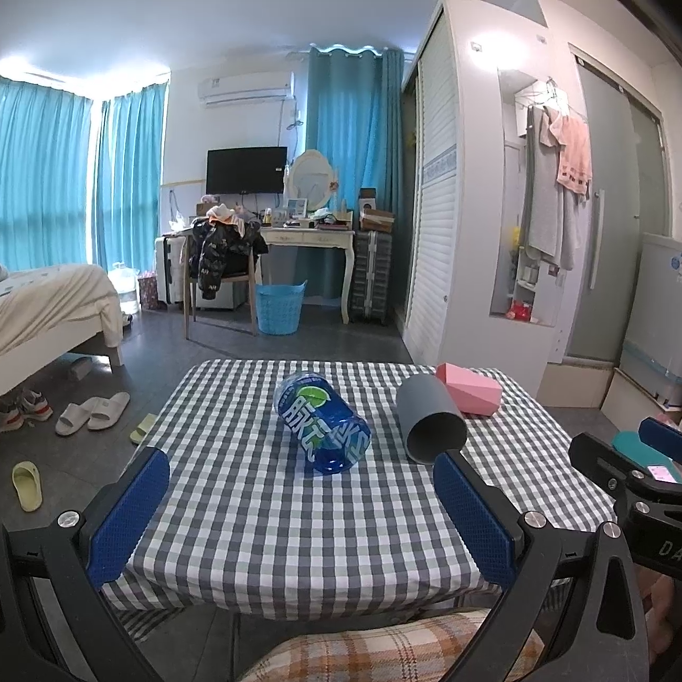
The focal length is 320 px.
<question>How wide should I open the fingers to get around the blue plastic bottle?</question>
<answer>5.9 cm</answer>
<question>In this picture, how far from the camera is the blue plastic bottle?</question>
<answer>29.4 cm</answer>
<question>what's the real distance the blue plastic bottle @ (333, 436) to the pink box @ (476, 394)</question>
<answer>23.1 cm</answer>
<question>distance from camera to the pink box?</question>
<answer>39.1 cm</answer>
